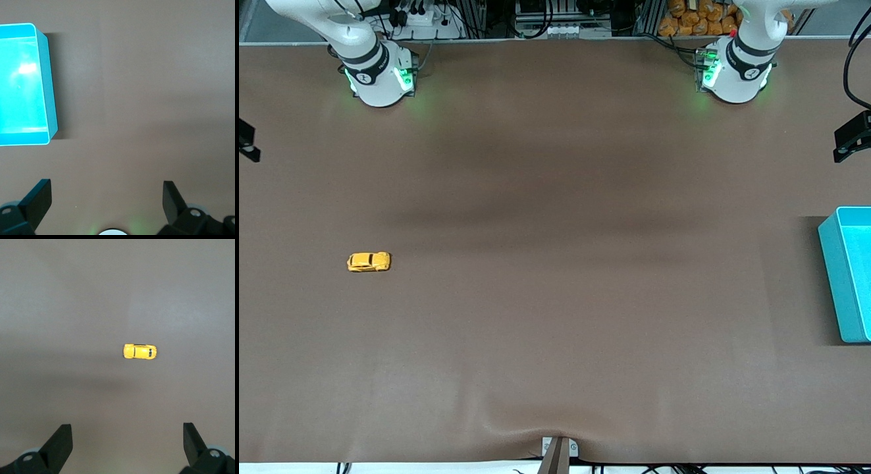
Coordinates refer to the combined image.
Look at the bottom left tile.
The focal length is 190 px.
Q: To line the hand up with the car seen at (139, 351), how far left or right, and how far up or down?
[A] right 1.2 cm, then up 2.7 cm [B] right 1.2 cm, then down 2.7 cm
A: A
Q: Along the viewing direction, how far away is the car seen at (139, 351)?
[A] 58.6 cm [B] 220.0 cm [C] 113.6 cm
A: A
